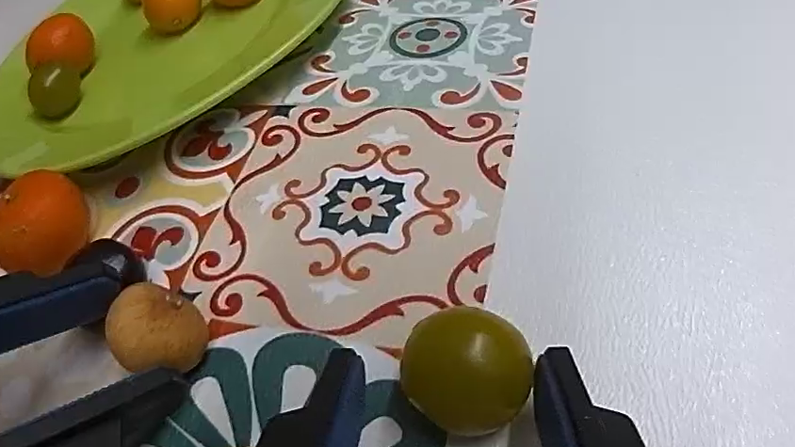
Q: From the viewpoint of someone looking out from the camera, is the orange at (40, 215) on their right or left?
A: left
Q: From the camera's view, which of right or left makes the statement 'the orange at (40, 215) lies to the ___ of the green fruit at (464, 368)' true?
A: left
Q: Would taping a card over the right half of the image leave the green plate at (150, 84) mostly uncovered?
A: yes
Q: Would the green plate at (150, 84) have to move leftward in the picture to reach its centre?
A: no
